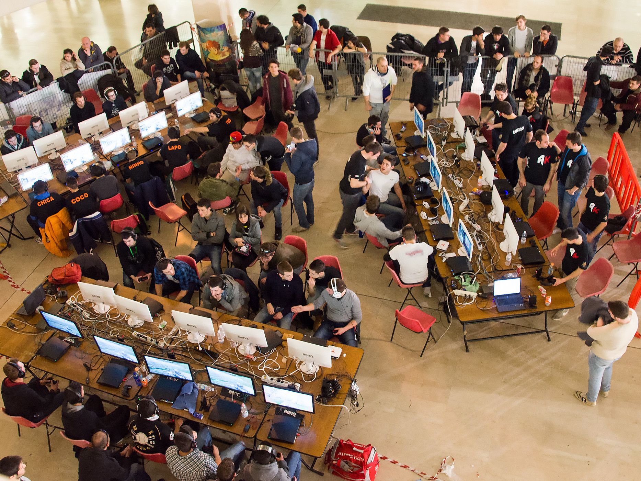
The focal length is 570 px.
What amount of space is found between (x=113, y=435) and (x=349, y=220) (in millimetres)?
4224

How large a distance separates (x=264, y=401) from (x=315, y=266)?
1612mm

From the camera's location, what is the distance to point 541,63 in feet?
31.3

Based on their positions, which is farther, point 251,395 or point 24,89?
point 24,89

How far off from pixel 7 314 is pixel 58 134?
9.73 feet

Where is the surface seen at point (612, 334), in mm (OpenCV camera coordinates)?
(2804, 905, 5508)

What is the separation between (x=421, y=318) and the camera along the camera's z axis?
6724mm

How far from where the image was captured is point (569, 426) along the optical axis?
20.1 feet

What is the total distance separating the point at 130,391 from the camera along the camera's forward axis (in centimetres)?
578

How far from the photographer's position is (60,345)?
614cm

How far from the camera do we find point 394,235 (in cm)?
728

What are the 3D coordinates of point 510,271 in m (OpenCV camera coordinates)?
(2.24, 0.37, 6.75)

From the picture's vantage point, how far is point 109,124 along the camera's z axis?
9.75 meters

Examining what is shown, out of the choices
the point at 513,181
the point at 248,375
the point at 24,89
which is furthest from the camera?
the point at 24,89

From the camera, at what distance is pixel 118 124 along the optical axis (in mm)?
9756

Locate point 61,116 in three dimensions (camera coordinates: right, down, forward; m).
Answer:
(-5.00, -2.39, 10.89)

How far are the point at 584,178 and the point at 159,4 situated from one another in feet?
42.1

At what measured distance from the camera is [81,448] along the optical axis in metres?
5.69

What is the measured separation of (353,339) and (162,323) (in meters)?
2.19

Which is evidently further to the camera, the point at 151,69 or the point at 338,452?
the point at 151,69

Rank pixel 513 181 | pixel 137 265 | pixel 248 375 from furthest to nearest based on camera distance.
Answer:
pixel 513 181
pixel 137 265
pixel 248 375

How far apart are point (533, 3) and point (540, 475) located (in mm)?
12498
